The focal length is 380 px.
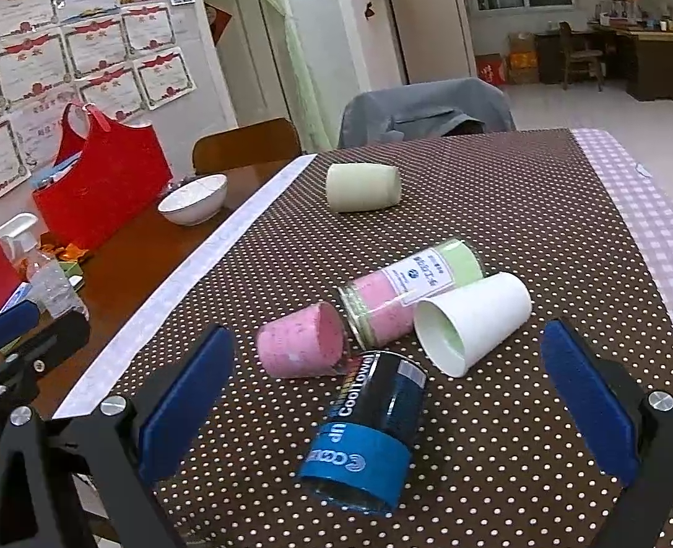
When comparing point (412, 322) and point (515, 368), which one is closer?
point (515, 368)

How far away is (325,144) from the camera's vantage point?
255.5 cm

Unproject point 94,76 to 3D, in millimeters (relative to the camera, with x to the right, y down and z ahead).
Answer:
(-837, -599, 963)

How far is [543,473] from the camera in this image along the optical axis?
213mm

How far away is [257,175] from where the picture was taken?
3.099 feet

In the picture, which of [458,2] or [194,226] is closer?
[194,226]

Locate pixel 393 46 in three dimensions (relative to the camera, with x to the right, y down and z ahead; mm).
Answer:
(505, -2179, 3197)

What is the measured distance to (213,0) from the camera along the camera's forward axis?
77.57 inches

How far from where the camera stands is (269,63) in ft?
7.38

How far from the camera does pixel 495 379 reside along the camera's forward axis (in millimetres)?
295

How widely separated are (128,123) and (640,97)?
405.8 cm

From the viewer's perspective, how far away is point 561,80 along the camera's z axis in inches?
136.16

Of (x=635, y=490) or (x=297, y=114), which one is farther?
(x=297, y=114)

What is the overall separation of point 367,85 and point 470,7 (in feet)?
9.59

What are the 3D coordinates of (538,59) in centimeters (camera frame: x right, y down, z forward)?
(236.2, -249.8, 356.1)

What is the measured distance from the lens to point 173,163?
1.36 m

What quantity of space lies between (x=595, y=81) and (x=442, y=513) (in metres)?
4.84

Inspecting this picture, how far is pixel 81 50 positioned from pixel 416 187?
1.17 meters

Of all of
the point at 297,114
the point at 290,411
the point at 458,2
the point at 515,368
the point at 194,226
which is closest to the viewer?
the point at 515,368

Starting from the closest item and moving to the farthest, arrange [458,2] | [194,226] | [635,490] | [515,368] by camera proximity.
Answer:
1. [635,490]
2. [515,368]
3. [194,226]
4. [458,2]

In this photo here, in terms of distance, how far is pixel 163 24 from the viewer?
1196 mm

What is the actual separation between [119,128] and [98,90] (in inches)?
11.56

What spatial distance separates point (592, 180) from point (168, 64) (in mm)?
1505
